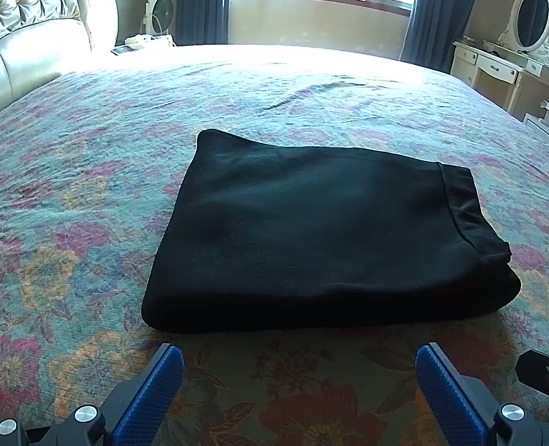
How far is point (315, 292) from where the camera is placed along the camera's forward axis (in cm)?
19.2

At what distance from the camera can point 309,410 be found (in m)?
0.175

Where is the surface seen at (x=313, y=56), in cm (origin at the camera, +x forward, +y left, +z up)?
(120.2, -14.9, 70.4)

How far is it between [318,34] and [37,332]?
329.4 centimetres

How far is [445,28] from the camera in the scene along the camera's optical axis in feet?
7.721

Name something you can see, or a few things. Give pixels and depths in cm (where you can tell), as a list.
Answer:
- floral bedspread [37, 235]: 29.0 cm
- oval mirror [532, 16]

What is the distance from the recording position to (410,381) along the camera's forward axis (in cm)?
19.2

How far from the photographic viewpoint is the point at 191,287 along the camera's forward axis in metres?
0.195

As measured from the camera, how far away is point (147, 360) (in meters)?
0.192

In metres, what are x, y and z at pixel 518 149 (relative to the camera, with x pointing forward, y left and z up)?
(0.630, -0.618, 0.212)

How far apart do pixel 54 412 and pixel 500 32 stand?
3.639 meters

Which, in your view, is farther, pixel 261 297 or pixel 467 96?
pixel 467 96

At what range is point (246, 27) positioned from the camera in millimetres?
2725

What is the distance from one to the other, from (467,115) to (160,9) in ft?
8.372

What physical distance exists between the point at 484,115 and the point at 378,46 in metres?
2.436

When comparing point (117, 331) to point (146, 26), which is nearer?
point (117, 331)

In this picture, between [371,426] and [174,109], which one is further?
[174,109]

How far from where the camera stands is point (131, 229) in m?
0.300
